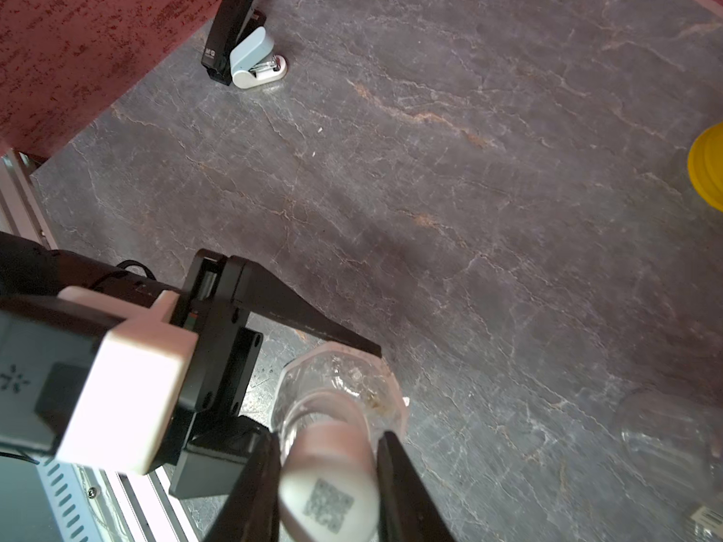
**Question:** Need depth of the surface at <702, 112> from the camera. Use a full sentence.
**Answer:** Relative to the camera, the surface at <702, 112> sits at a depth of 0.345 m.

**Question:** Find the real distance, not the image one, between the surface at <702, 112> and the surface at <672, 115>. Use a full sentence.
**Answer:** In the real scene, the surface at <702, 112> and the surface at <672, 115> are separated by 0.025 m, point to point.

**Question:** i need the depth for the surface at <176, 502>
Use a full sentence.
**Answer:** The surface at <176, 502> sits 0.307 m from the camera.

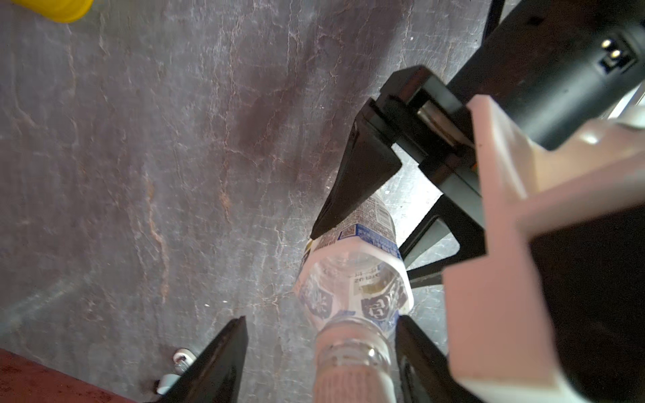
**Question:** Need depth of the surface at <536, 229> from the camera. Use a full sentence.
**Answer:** Relative to the camera, the surface at <536, 229> sits at a depth of 0.050 m.

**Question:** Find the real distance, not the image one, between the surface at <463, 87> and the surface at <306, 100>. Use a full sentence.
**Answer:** In the real scene, the surface at <463, 87> and the surface at <306, 100> are separated by 0.183 m, point to point.

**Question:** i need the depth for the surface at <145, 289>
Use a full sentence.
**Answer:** The surface at <145, 289> sits 0.333 m from the camera.

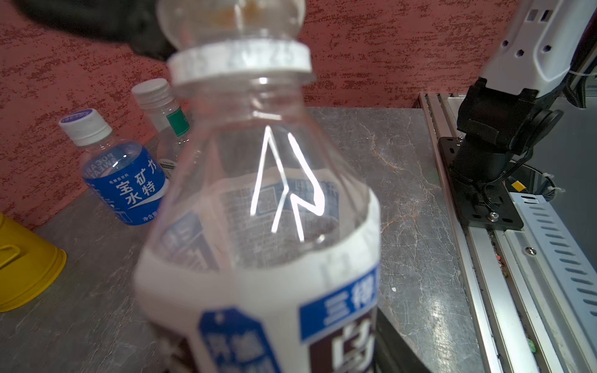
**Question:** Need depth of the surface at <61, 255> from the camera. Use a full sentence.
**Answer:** Relative to the camera, the surface at <61, 255> sits at a depth of 0.335 m.

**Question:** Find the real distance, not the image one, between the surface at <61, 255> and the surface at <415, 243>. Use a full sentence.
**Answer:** In the real scene, the surface at <61, 255> and the surface at <415, 243> are separated by 0.545 m, point to point.

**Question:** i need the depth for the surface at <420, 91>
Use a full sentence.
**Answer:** The surface at <420, 91> sits 0.583 m from the camera.

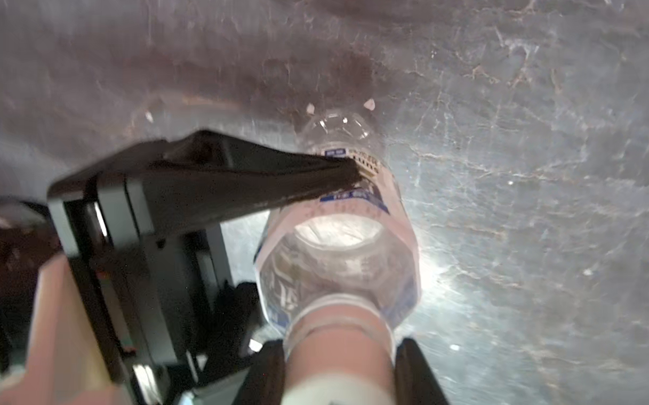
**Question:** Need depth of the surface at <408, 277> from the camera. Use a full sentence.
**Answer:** Relative to the camera, the surface at <408, 277> sits at a depth of 0.128 m.

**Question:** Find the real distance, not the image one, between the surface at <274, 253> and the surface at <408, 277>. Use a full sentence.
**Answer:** In the real scene, the surface at <274, 253> and the surface at <408, 277> are separated by 0.047 m, point to point.

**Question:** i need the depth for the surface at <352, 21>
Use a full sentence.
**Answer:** The surface at <352, 21> sits 0.261 m from the camera.

